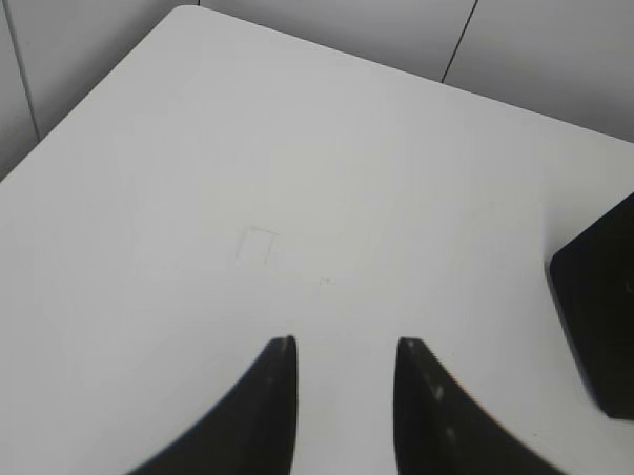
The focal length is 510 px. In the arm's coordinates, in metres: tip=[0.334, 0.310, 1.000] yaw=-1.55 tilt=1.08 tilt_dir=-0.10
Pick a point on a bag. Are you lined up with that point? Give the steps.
Bag: at (620, 315)
Spot straight below the gripper: below the image
Gap right in the image ≈ 0.257 m
Gap up in the image ≈ 0.163 m
Image right, in the arm's axes = (cos(yaw), sin(yaw)) = (cos(-1.55), sin(-1.55)) = (0.021, -1.000)
Image up, in the arm's axes = (-sin(yaw), cos(yaw)) = (1.000, 0.021)
Move = gap right * image right + gap up * image up = 0.257 * (0.021, -1.000) + 0.163 * (1.000, 0.021) = (0.168, -0.254) m
Goal = tip + move = (0.334, 0.310) + (0.168, -0.254) = (0.502, 0.056) m
Length of the move = sqrt(0.168^2 + (-0.254)^2) = 0.305 m
Lined up (within 0.02 m)? 0.305 >= 0.02, so no
